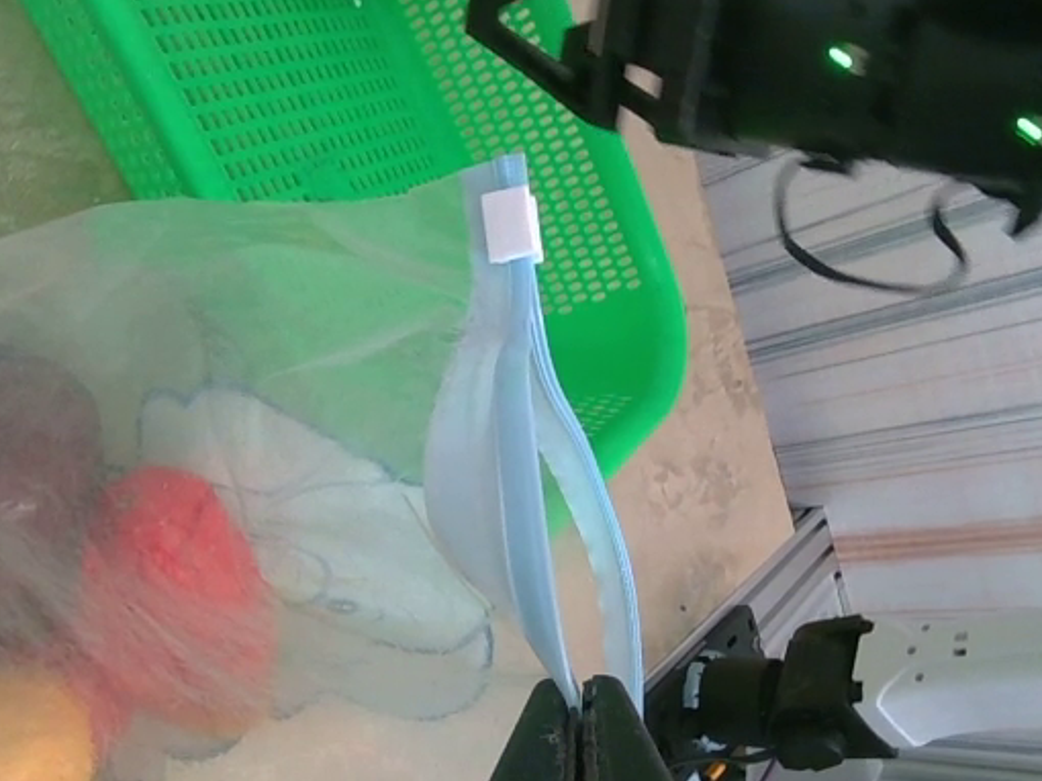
To put the red fruit seen at [178, 630] where the yellow fruit seen at [7, 763] is, should it go right or left in the photo?
left

Which vertical direction in the frame gets the yellow fruit seen at [7, 763] over to the red fruit seen at [178, 630]?
up

